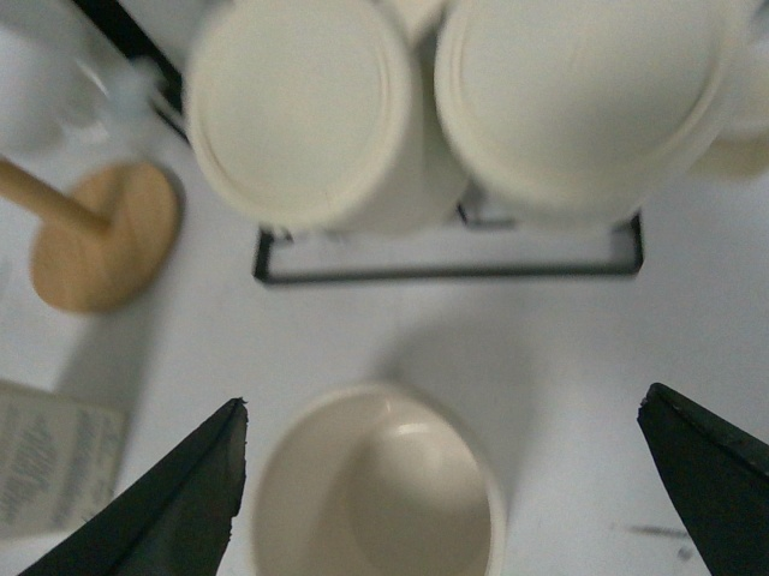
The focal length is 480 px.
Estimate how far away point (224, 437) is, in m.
0.086
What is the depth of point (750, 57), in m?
0.110
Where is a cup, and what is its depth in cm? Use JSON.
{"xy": [377, 486], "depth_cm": 23.3}
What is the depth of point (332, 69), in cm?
12.4
